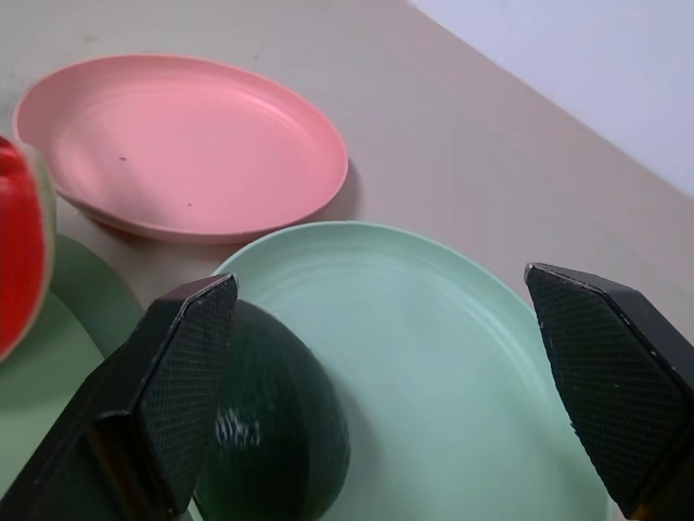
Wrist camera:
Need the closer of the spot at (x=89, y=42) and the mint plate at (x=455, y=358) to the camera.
The mint plate at (x=455, y=358).
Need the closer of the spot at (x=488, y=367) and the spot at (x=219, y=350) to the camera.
The spot at (x=219, y=350).
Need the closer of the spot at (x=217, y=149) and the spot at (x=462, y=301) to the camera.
The spot at (x=462, y=301).
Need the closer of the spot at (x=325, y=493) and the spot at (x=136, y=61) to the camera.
The spot at (x=325, y=493).
